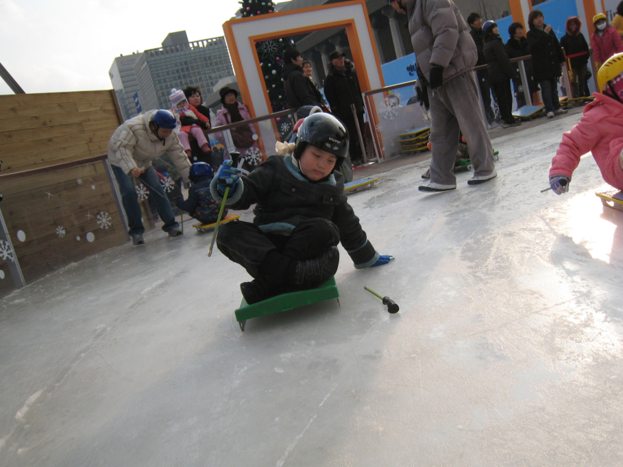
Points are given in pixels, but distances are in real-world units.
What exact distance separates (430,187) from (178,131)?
138 inches

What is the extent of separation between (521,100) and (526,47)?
954 mm

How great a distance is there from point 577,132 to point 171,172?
15.9 feet

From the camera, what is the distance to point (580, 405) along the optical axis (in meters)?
1.20

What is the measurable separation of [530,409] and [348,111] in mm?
6952

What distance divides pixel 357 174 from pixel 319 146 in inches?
208

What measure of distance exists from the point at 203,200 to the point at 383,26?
18.8m

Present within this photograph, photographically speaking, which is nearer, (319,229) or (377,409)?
(377,409)

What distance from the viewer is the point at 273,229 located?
2350 millimetres

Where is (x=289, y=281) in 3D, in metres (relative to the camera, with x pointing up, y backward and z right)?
(-0.22, -2.20, -0.10)

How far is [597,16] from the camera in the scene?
8417mm

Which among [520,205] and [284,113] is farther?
[284,113]

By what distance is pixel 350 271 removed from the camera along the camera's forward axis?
2767mm

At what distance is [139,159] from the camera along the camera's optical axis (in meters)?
5.27

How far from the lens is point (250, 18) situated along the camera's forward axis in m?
8.07

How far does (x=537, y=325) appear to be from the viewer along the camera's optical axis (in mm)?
1631

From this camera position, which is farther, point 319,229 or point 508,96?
point 508,96

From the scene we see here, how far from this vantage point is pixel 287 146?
8.29ft

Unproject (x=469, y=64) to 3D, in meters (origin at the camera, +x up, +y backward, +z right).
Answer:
(1.36, -3.93, 1.27)

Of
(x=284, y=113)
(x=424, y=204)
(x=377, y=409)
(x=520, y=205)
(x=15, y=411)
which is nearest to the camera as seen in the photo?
(x=377, y=409)

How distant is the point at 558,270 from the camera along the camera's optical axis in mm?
2020

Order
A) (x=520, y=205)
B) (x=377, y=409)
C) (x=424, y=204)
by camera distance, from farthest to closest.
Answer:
1. (x=424, y=204)
2. (x=520, y=205)
3. (x=377, y=409)

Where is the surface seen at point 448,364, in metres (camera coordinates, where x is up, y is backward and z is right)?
(-0.41, -1.53, 0.43)
